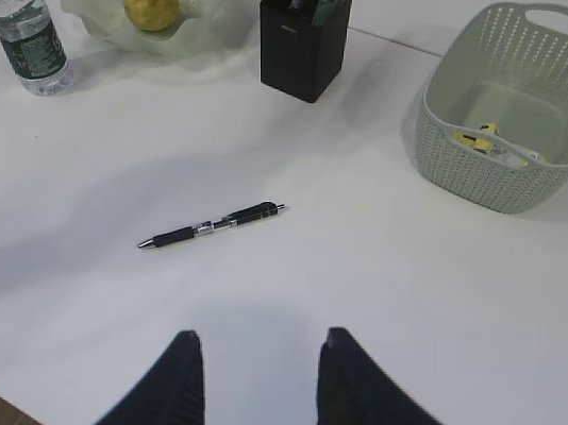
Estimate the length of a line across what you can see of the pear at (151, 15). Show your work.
Real span ~ 6.4 cm
Edges: (128, 15), (179, 15)
Span in pixels = 179 - 128 = 51 px
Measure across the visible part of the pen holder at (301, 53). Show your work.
Real span ~ 9.5 cm
Edges: (261, 51), (344, 51)
Span in pixels = 344 - 261 = 83 px
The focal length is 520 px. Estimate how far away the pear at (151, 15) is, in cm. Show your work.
Distance from the camera = focal length * real span / span in pixels = 520 * 6.4 / 51 = 65.3 cm
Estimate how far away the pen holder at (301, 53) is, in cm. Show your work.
Distance from the camera = focal length * real span / span in pixels = 520 * 9.5 / 83 = 59.5 cm
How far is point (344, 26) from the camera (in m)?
0.568
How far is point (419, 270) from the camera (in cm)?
48.2
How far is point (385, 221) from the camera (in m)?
0.513
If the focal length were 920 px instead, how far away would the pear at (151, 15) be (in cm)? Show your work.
Distance from the camera = focal length * real span / span in pixels = 920 * 6.4 / 51 = 115.5 cm
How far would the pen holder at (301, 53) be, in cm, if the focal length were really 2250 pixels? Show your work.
Distance from the camera = focal length * real span / span in pixels = 2250 * 9.5 / 83 = 257.5 cm
